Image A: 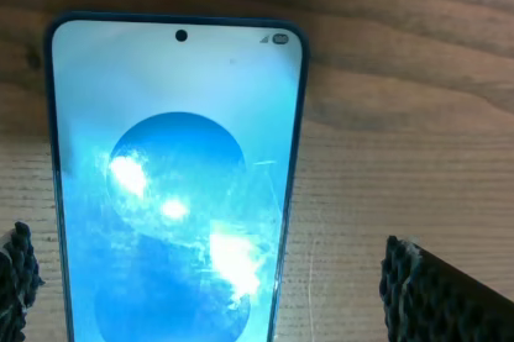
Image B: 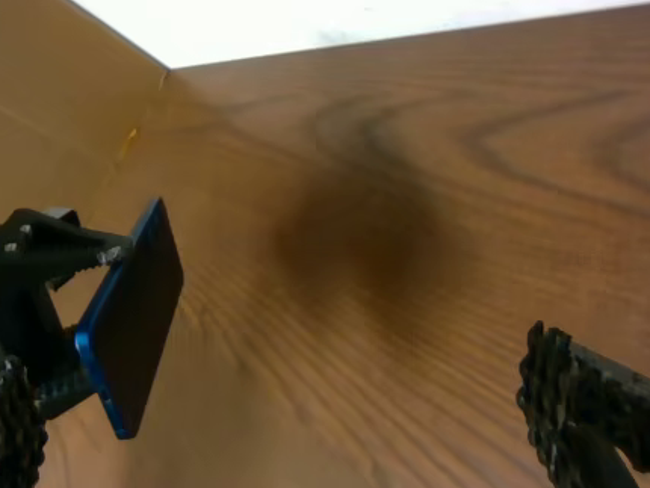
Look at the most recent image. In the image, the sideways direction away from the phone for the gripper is right.
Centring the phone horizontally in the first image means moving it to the right.
